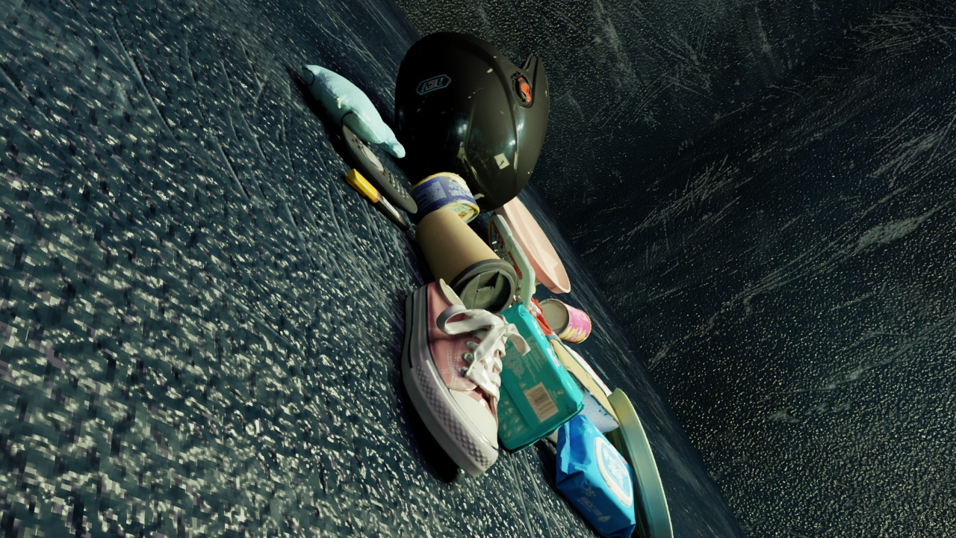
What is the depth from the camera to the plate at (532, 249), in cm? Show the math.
Edges: (507, 202), (564, 293)
Physical size across the line of sight ≈ 19.6 cm
Size in the image = √((564 − 507)² + (293 − 202)²) = 107 px
Focal length ≈ 690 px
Distance from the camera = focal length × physical size / size in the image = 690 × 19.6 / 107 = 126.4 cm
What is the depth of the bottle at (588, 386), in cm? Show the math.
Edges: (566, 344), (603, 433)
Physical size across the line of sight ≈ 15.0 cm
Size in the image = √((603 − 566)² + (433 − 344)²) = 96 px
Distance from the camera = focal length × physical size / size in the image = 690 × 15.0 / 96 = 107.8 cm
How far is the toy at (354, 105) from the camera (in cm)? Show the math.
Edges: (319, 66), (397, 158)
Physical size across the line of sight ≈ 14.9 cm
Size in the image = √((397 − 319)² + (158 − 66)²) = 121 px
Distance from the camera = focal length × physical size / size in the image = 690 × 14.9 / 121 = 85.0 cm
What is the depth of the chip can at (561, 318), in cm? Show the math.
Edges: (538, 303), (591, 327)
Physical size across the line of sight ≈ 11.0 cm
Size in the image = √((591 − 538)² + (327 − 303)²) = 58 px
Distance from the camera = focal length × physical size / size in the image = 690 × 11.0 / 58 = 130.9 cm
